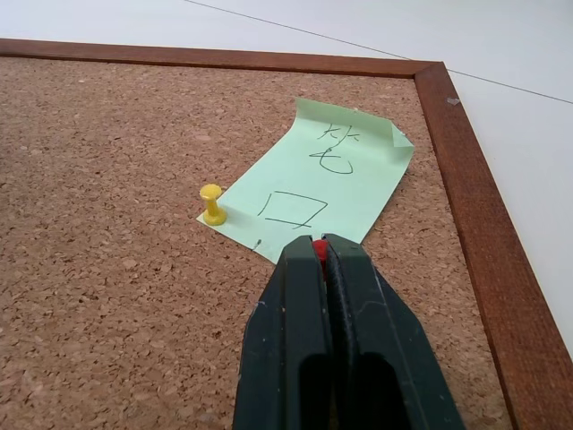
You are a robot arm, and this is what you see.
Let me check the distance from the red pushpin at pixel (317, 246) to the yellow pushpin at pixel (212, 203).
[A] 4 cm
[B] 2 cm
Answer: [A]
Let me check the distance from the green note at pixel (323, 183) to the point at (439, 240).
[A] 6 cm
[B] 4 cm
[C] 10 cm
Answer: [B]
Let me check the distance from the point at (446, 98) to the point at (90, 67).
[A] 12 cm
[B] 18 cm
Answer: [B]
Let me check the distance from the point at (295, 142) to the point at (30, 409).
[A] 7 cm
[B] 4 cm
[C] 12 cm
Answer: [C]
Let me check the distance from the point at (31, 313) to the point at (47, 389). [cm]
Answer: 2 cm
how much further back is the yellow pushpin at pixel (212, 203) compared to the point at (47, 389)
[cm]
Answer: 3 cm
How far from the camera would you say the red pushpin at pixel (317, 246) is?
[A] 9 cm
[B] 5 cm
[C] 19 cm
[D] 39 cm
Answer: [A]
